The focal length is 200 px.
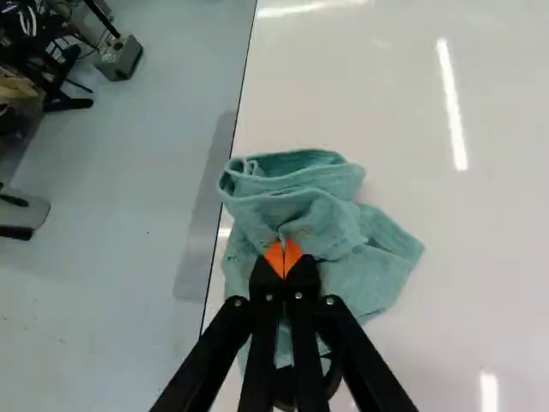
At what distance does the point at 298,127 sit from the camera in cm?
26.0

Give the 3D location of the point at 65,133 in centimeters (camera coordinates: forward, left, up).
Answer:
(162.4, 177.1, 65.9)

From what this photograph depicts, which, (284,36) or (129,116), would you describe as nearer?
(284,36)

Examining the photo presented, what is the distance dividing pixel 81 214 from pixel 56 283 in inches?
17.22

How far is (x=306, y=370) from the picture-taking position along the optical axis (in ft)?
0.29

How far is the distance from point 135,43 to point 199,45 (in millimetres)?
572

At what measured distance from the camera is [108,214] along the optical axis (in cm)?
126.9

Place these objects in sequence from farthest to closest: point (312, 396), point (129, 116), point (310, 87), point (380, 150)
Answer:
point (129, 116)
point (310, 87)
point (380, 150)
point (312, 396)

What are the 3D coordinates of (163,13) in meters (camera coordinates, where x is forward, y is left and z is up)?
(1.897, 1.137, 1.922)

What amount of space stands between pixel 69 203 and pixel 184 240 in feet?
3.21

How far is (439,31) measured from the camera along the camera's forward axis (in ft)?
0.88

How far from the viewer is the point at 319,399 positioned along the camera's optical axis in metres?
0.08

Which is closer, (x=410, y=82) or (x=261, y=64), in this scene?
(x=410, y=82)

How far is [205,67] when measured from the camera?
1.50 m

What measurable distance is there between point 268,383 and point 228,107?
149.0 centimetres

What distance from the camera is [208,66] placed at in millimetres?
1490

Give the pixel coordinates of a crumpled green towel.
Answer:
(377, 267)

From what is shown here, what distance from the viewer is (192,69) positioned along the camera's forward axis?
1.52m
